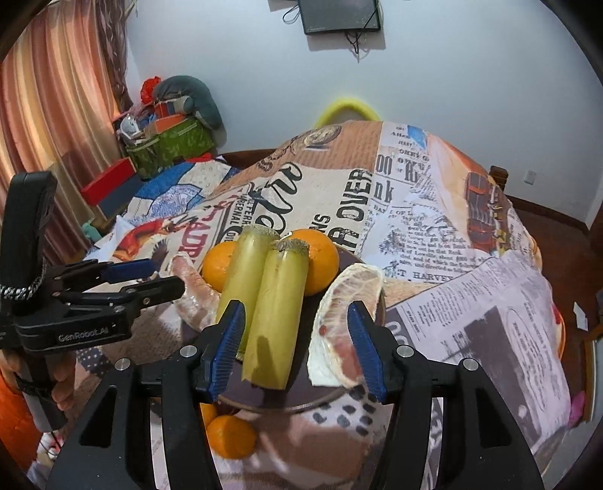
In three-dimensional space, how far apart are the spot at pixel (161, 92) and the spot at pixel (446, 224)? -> 1.820 metres
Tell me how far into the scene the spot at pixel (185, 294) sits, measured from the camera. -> 0.204 metres
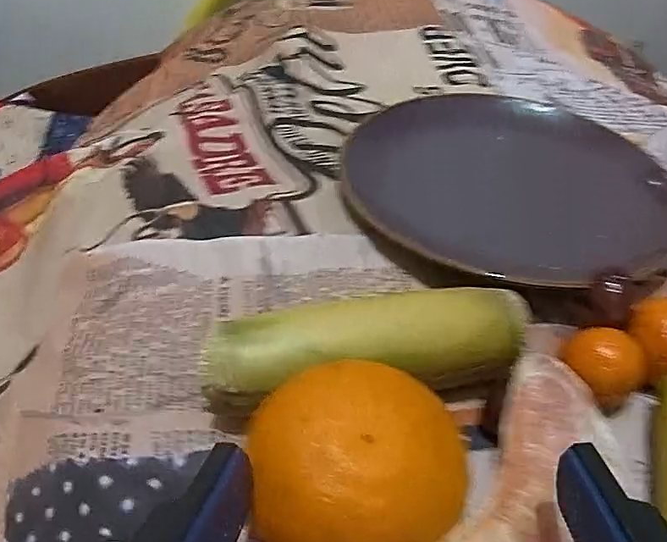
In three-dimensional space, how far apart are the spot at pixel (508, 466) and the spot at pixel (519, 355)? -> 0.047 metres
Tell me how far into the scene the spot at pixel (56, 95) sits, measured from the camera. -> 0.804 metres
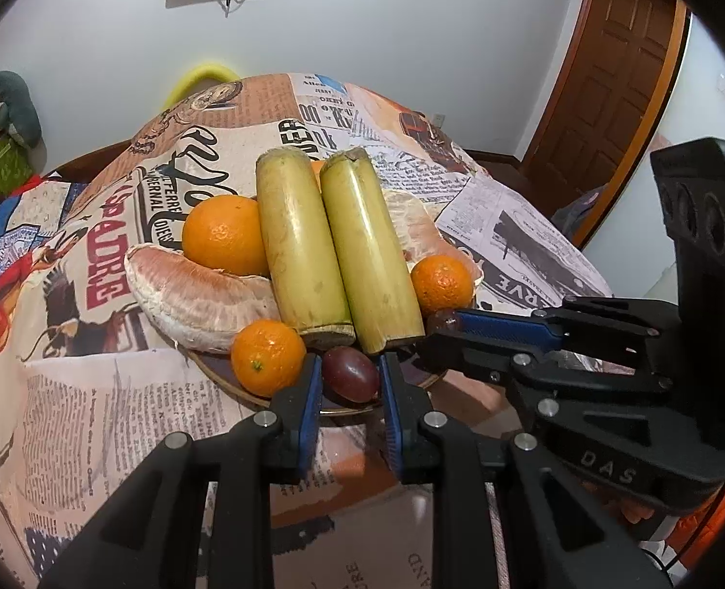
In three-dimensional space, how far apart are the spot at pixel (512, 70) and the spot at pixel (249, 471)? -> 2.167 metres
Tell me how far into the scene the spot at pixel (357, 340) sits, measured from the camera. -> 0.147 metres
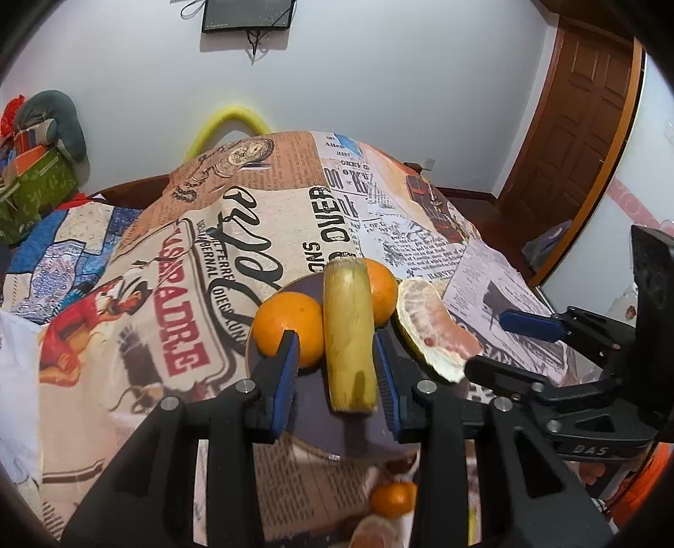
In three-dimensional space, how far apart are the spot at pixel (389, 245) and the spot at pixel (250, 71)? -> 1.161 metres
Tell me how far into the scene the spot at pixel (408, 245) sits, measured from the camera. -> 0.369 metres
